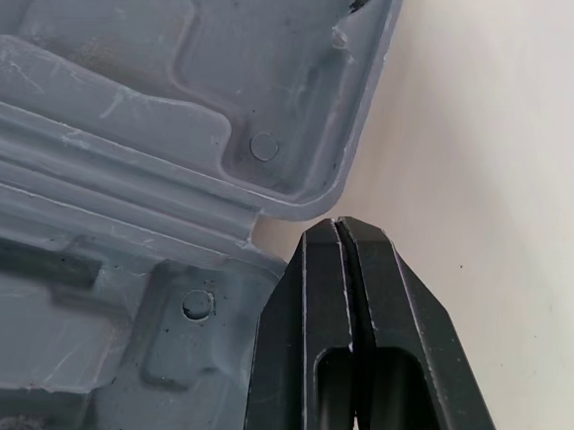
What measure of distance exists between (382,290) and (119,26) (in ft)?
0.292

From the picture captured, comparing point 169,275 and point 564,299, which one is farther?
point 564,299

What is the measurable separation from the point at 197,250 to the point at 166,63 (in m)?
0.050

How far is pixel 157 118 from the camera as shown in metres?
0.090

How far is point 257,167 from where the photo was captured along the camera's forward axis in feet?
0.348

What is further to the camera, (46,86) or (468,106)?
(468,106)

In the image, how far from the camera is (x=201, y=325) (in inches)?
4.05

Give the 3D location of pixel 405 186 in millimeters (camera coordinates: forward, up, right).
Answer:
(123, 9, 38)

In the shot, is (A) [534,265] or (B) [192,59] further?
(A) [534,265]

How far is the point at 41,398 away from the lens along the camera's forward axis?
90 mm

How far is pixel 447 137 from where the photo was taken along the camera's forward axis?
131mm

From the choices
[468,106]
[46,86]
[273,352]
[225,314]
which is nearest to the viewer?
[273,352]

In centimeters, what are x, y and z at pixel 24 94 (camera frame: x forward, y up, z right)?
(8.2, 2.5, -5.5)

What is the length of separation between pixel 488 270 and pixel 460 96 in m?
0.062

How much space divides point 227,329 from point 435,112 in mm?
97

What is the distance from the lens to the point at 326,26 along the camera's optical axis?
11.5 cm

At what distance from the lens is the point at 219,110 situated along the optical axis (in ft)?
0.342

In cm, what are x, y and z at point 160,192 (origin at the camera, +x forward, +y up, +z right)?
(8.7, 0.5, -2.8)

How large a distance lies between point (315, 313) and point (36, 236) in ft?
0.198

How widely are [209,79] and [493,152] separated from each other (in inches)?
4.04

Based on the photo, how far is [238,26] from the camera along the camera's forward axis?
0.108 m

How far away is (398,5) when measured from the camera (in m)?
0.105

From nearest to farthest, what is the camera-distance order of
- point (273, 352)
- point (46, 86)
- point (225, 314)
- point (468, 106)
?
point (273, 352) → point (46, 86) → point (225, 314) → point (468, 106)
